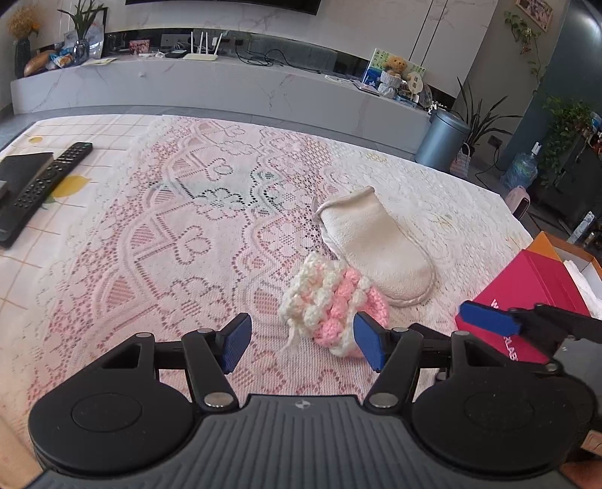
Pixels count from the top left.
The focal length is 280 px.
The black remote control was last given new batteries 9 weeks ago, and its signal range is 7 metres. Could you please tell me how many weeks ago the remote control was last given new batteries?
The remote control was last given new batteries 9 weeks ago.
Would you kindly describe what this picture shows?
A dark gripper with blue-tipped fingers is held over a lace-covered table with a cream fabric item and a pink and white crocheted item on it, with a remote control, a red box and a long low white cabinet also in view.
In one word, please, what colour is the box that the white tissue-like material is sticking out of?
Red
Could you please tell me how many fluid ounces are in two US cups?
16 fluid ounces
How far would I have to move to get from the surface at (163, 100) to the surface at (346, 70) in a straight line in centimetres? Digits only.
116.0
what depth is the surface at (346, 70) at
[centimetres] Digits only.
152.3
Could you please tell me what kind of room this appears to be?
A living room
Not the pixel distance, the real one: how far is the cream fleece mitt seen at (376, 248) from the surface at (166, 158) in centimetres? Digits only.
30.3
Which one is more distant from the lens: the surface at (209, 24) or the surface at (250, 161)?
surface at (209, 24)
